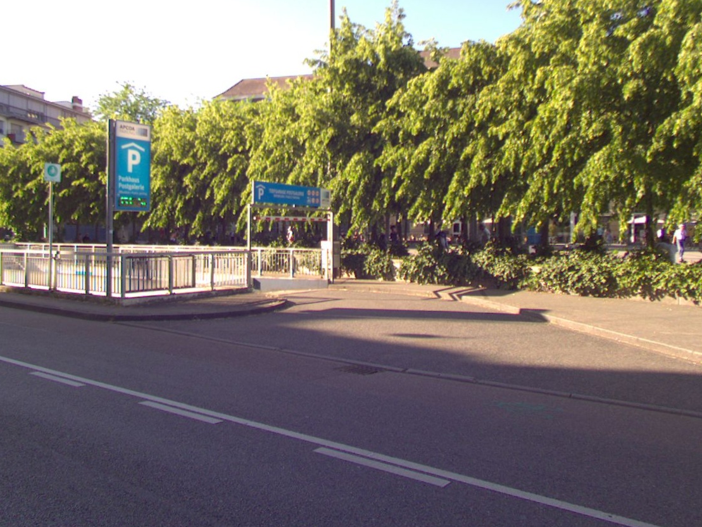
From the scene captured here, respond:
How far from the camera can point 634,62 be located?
12621 mm

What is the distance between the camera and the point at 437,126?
17288mm

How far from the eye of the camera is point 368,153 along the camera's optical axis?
1901cm

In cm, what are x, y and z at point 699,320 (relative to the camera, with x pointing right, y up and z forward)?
(583, -91, 1162)

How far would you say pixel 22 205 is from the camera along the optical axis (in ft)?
107

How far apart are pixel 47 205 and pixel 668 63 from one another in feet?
97.3

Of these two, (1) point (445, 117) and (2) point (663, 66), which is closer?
(2) point (663, 66)

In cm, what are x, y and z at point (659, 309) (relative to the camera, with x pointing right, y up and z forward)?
(583, -83, 1303)

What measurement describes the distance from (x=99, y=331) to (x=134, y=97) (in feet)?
155

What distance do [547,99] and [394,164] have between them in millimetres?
4314

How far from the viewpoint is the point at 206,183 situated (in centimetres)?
2731

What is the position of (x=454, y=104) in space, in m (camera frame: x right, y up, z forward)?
(2.71, 4.09, 16.99)

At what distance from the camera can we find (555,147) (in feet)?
46.6

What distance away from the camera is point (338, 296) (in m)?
17.2

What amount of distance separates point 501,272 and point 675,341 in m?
7.46

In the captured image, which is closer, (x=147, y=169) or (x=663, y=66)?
(x=663, y=66)

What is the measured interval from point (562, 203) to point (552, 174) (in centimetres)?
73

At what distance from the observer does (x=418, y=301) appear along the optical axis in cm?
1569

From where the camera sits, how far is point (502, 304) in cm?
1361

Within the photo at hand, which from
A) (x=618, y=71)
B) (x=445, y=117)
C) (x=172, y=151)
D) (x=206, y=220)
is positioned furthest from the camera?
(x=172, y=151)

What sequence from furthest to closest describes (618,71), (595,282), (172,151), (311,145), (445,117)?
1. (172,151)
2. (311,145)
3. (445,117)
4. (595,282)
5. (618,71)

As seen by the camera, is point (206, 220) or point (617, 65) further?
point (206, 220)

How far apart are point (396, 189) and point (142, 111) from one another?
1512 inches
